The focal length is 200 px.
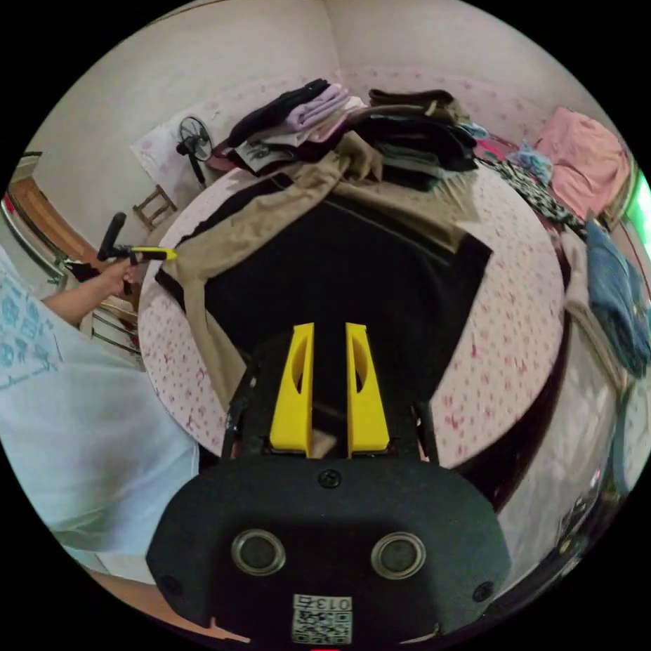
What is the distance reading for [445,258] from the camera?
0.299 meters

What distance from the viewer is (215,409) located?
27.5 centimetres

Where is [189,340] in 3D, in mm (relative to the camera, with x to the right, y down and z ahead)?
(-274, 31, 340)

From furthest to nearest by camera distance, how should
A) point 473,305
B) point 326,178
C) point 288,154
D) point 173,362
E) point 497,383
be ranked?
1. point 288,154
2. point 326,178
3. point 173,362
4. point 473,305
5. point 497,383

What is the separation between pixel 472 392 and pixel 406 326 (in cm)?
13.7

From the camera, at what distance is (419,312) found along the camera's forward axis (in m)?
0.272

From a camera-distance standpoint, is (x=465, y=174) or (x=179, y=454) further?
(x=465, y=174)

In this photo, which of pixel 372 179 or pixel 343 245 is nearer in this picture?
pixel 343 245

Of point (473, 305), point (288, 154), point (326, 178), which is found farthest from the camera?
point (288, 154)

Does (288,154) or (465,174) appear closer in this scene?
(465,174)

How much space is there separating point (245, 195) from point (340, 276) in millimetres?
432

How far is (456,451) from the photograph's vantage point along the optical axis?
195 millimetres

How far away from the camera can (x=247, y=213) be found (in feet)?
1.456

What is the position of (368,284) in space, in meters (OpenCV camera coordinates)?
(0.069, -0.067, 0.307)

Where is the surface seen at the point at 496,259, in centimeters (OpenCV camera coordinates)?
(34.7, -13.5, 29.5)

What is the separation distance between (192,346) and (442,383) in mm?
436

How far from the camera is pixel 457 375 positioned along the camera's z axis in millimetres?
235

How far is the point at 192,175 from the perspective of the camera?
1.257 meters

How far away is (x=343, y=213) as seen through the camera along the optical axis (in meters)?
0.393

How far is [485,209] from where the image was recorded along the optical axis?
35.8 cm

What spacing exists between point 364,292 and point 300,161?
25.07 inches

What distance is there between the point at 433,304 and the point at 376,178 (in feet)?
1.266

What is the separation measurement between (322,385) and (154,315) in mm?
480
